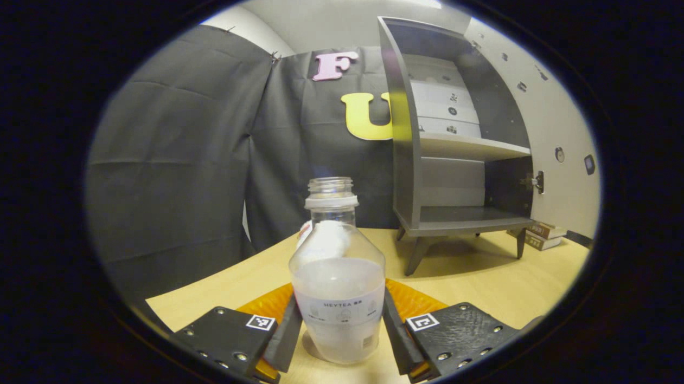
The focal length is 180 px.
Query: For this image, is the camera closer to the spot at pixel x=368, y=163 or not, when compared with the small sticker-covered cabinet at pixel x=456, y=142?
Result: no
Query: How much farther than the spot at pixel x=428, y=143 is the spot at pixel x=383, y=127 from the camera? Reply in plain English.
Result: It's 16 inches deeper.
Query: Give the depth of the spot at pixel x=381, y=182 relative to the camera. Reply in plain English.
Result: 30 inches from the camera.
